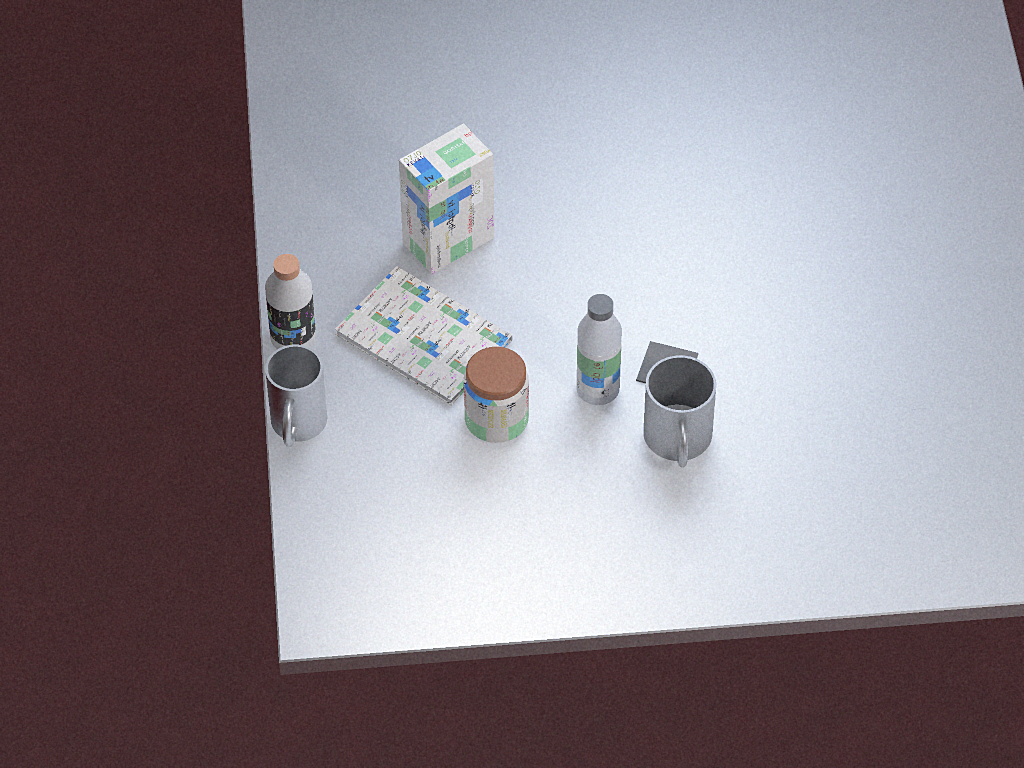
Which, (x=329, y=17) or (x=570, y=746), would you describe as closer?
(x=329, y=17)

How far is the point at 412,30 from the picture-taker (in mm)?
4214

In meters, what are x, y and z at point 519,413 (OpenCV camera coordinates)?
(0.009, 0.034, 3.794)

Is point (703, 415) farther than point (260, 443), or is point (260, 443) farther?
point (260, 443)

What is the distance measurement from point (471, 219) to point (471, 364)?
0.249 m

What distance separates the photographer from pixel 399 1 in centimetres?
424.4

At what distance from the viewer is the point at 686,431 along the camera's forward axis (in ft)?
12.256

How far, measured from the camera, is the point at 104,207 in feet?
17.210

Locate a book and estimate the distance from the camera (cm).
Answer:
(420, 333), 391.0 cm

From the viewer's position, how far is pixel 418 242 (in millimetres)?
3960

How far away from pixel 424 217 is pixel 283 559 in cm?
46.0

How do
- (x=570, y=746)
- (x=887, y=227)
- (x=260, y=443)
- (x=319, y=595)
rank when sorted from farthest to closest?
(x=260, y=443) → (x=570, y=746) → (x=887, y=227) → (x=319, y=595)

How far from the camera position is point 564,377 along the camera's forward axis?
3.885 m

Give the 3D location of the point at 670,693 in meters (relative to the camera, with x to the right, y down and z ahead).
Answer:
(0.228, 0.446, 4.708)

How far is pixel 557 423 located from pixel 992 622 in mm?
1175

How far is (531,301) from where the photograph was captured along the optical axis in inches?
155.61

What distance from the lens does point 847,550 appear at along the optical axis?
373.8cm

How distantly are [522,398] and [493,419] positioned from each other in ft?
0.138

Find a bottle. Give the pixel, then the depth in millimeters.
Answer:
(290, 304), 3829 millimeters
